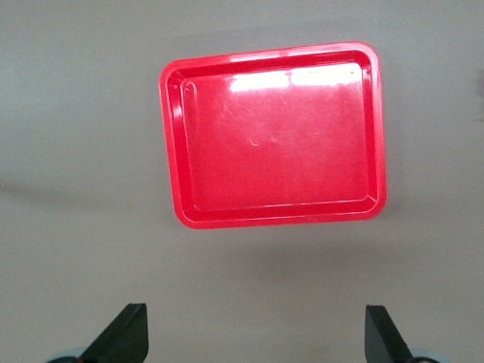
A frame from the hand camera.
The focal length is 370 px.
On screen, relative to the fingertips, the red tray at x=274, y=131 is higher.
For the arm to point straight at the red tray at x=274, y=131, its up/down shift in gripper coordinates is 3.6 inches up.
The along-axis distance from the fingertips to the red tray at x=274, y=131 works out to 17.0 inches.
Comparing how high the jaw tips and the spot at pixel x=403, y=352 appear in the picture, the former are higher.
